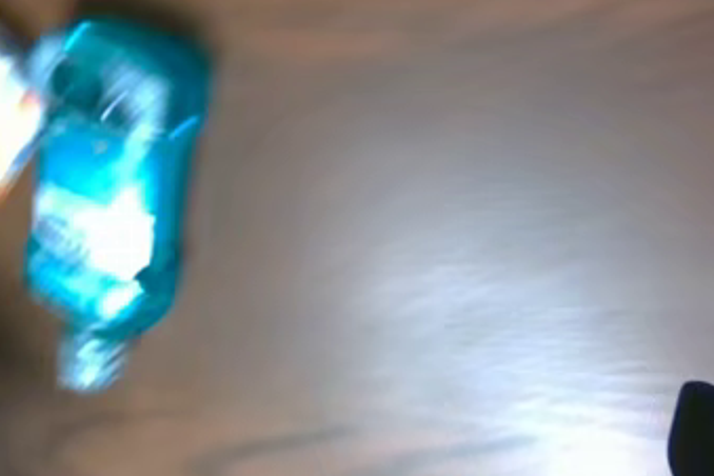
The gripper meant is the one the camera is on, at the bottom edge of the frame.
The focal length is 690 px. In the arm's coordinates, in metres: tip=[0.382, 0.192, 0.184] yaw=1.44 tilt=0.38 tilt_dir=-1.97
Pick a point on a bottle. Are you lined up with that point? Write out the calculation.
Bottle: at (121, 74)
Spot straight below the gripper: (484, 149)
Error right in the picture ≈ -0.139 m
Error up in the picture ≈ 0.026 m
Picture right, in the arm's axes = (cos(yaw), sin(yaw)) = (cos(1.44), sin(1.44)) = (0.130, 0.991)
Picture up, in the arm's axes = (-sin(yaw), cos(yaw)) = (-0.991, 0.130)
Move = error right × picture right + error up × picture up = -0.139 × (0.130, 0.991) + 0.026 × (-0.991, 0.130) = (-0.044, -0.134) m
Goal = tip + move = (0.382, 0.192) + (-0.044, -0.134) = (0.338, 0.058) m
Distance to move = √((-0.044)² + (-0.134)²) = 0.141 m
Lined up (within 0.02 m)? 0.141 ≥ 0.02, so no
